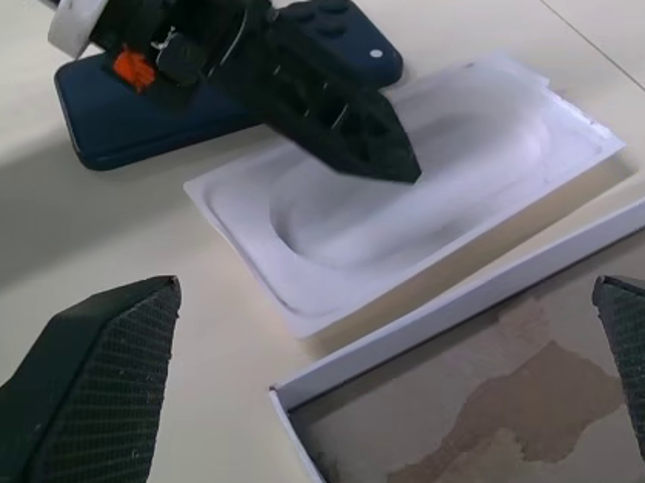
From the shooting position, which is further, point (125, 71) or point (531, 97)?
point (531, 97)

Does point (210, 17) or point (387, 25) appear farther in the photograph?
point (387, 25)

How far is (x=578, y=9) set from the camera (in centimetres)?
34.7

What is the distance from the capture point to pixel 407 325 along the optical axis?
206 millimetres

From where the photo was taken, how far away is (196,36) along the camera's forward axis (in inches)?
7.43

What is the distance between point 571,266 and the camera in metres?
0.231

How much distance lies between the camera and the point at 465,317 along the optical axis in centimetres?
21.8

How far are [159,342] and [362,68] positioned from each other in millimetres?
231

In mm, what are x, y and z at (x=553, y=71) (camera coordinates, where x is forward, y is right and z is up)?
(311, 119, 87)

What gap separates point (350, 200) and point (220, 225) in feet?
0.177

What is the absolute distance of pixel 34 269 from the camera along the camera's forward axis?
0.241 m

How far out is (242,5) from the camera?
0.602 feet

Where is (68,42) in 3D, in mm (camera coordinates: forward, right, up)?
(180, -74, 58)

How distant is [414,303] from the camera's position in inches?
8.75

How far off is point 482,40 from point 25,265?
252 mm

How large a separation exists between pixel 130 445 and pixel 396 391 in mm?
135

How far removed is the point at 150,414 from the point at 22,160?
235 mm

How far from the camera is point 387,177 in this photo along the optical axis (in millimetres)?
237

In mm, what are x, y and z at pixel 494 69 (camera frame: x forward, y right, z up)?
(309, 88, 88)

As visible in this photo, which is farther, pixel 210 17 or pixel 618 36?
pixel 618 36

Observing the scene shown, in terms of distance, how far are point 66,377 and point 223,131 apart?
224 mm
